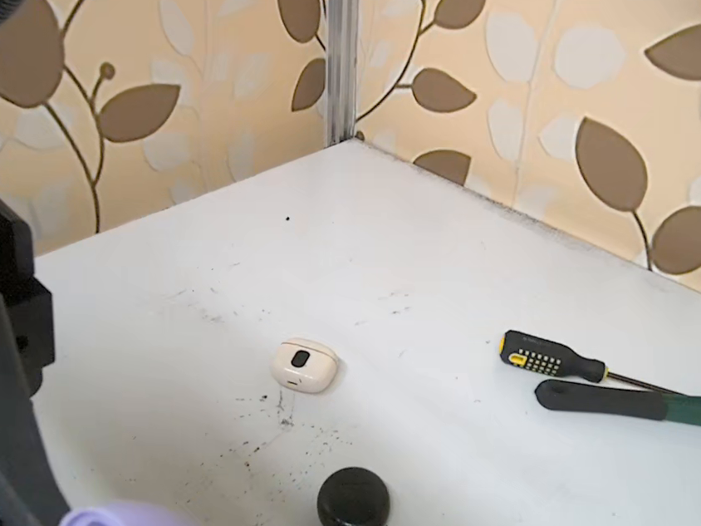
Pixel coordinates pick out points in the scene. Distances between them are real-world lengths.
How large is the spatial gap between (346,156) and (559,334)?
0.427 metres

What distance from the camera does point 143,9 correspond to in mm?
668

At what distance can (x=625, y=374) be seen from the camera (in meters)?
0.493

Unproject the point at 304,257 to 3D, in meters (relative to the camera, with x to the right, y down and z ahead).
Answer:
(-0.047, -0.003, 0.624)

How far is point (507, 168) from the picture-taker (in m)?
0.762

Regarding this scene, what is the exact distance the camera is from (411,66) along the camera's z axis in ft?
2.700

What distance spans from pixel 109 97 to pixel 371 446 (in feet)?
1.615

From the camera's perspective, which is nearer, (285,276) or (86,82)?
(285,276)

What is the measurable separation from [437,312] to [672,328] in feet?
0.794

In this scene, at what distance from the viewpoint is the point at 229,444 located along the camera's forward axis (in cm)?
41.6

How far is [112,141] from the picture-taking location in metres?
0.696

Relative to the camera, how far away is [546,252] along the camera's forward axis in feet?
2.165

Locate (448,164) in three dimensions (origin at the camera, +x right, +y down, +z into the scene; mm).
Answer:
(147, -132, 832)

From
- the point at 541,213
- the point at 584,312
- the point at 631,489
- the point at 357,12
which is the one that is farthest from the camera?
the point at 357,12

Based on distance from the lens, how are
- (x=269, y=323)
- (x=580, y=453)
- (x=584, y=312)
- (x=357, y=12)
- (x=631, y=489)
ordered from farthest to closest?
(x=357, y=12) → (x=584, y=312) → (x=269, y=323) → (x=580, y=453) → (x=631, y=489)

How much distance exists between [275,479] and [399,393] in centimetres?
12.6

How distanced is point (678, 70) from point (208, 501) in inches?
23.31

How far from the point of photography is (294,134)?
90.4 centimetres

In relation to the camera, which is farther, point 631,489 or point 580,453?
point 580,453

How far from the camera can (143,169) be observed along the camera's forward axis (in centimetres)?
73.6

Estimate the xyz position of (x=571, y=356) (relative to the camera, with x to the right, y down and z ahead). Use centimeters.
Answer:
(19.5, 7.8, 47.4)

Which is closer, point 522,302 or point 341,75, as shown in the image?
point 522,302

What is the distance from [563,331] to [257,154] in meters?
0.520
